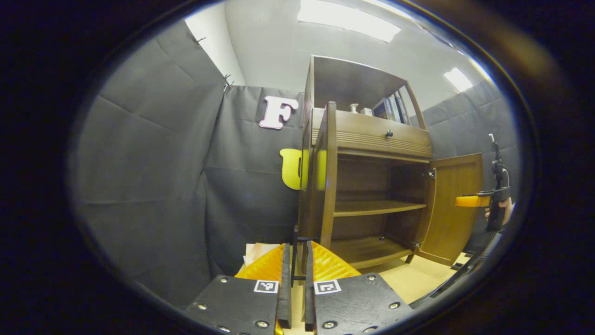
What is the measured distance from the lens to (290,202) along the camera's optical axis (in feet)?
3.386

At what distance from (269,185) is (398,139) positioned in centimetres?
84.5

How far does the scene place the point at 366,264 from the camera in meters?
0.448

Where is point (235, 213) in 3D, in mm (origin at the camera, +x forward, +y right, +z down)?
(923, -422, 350)

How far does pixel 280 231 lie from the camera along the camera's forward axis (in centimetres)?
99.4

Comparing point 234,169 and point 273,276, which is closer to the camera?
point 273,276

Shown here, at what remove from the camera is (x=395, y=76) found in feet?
1.901

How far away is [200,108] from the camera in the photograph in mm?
779

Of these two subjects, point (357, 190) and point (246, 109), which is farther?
point (246, 109)

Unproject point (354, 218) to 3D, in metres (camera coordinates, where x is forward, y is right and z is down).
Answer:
(0.792, 0.344, 0.336)

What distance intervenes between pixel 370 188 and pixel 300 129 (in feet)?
2.433

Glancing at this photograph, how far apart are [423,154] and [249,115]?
3.952 feet

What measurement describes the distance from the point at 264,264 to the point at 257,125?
3.737 feet

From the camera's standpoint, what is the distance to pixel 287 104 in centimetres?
118.9

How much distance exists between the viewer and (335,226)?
77.7 cm

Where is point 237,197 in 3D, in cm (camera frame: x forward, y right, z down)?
(94.6, -40.6, 21.7)

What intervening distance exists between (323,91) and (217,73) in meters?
0.951

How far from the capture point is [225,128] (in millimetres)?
1002

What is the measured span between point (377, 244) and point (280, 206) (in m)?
0.698

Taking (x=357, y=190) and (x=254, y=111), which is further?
(x=254, y=111)

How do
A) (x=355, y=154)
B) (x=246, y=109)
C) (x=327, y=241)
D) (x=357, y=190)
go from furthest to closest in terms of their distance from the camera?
1. (x=246, y=109)
2. (x=357, y=190)
3. (x=355, y=154)
4. (x=327, y=241)

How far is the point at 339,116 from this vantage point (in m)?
0.486

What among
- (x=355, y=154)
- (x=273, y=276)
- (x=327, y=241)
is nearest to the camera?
(x=273, y=276)
